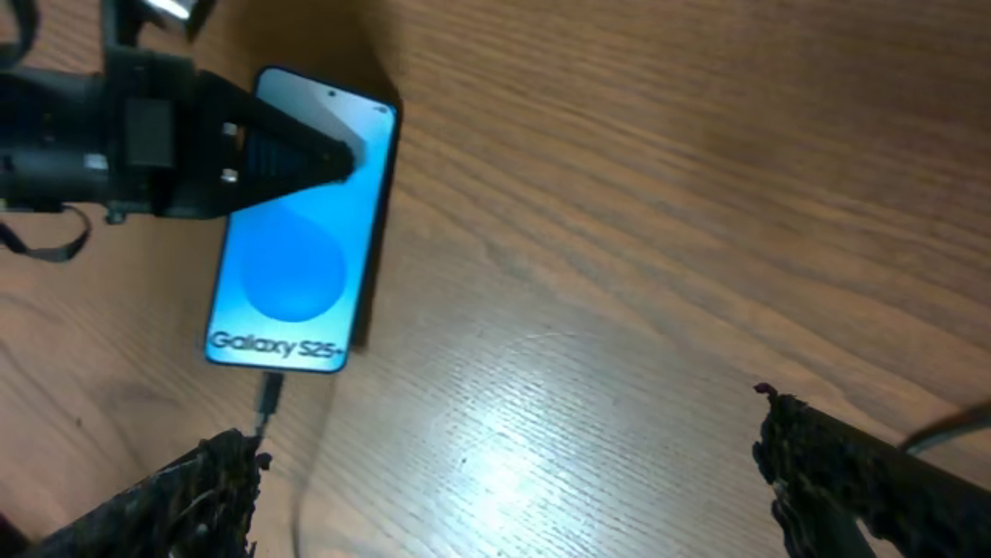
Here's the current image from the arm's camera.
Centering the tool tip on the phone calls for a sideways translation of 0.10 m to the left.
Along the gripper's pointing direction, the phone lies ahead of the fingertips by 0.18 m.
